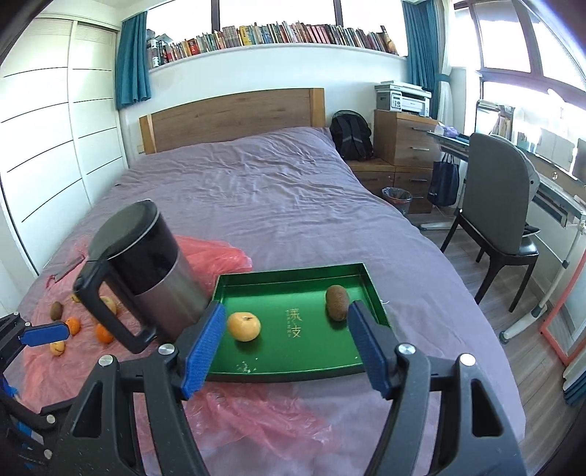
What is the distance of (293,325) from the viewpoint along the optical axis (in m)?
0.372

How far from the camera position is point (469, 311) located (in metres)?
0.331

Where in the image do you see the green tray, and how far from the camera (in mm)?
[293,377], 276 mm

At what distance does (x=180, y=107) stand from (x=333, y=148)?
4.154 ft

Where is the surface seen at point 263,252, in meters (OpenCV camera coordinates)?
(-0.053, 0.018, 0.542)

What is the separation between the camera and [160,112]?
1430mm

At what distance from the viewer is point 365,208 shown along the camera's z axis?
734mm

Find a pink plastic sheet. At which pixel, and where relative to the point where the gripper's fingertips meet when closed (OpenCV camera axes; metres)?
[256,414], offset (-0.038, 0.179, 0.098)

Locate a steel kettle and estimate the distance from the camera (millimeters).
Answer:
(147, 278), 259 millimeters

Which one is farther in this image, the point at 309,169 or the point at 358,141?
the point at 358,141

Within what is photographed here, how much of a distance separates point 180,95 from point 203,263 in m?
1.736

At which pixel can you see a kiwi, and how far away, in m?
(336,302), 0.366 m

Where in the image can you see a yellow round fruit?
[244,326]

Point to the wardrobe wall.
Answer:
(48, 138)

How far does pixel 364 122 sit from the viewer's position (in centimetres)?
155.3

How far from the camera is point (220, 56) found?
1275mm

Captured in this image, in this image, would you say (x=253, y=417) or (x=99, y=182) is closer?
(x=253, y=417)

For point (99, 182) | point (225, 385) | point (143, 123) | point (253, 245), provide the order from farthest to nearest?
point (143, 123)
point (99, 182)
point (253, 245)
point (225, 385)

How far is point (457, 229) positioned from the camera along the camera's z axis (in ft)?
4.995

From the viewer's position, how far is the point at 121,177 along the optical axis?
1260 millimetres

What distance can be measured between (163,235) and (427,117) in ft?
6.164

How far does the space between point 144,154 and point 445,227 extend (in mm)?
2693

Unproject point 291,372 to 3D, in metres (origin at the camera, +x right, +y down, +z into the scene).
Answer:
(0.008, 0.171, 0.269)
